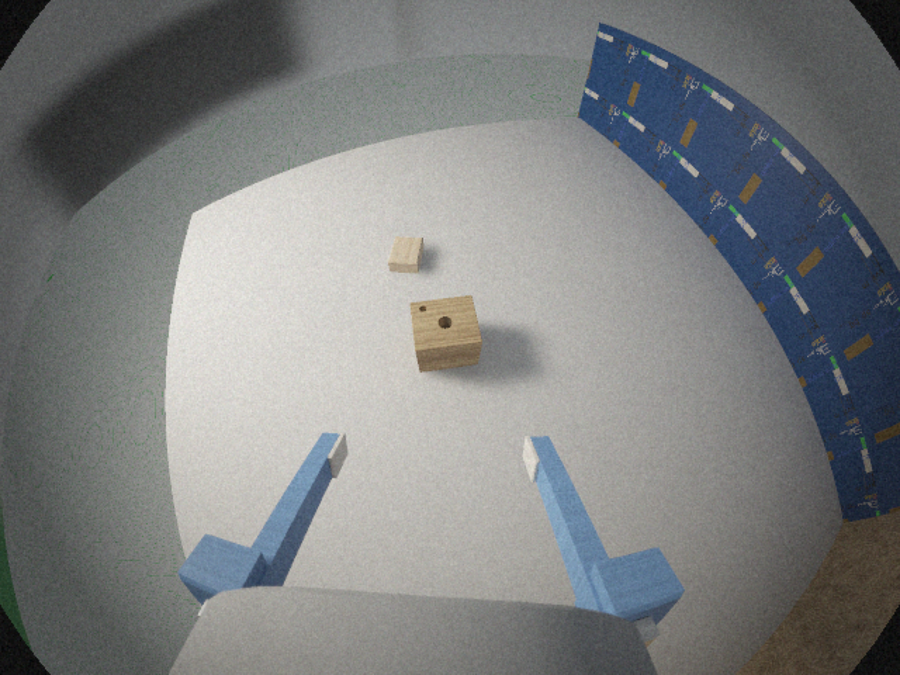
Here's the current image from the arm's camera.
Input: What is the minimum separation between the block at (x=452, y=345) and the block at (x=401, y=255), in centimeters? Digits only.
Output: 7.7
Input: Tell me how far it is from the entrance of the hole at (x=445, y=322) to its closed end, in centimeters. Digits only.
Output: 1.6
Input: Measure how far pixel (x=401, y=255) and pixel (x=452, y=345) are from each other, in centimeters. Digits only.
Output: 15.6
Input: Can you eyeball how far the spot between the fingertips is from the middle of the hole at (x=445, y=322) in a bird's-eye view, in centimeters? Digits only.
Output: 13.7
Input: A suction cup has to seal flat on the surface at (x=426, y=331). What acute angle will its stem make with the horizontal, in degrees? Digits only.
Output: 90
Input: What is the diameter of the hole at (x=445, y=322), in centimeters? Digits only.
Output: 1.4
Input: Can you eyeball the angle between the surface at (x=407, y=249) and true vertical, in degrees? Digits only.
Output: 90
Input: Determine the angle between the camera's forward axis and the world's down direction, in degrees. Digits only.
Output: 27
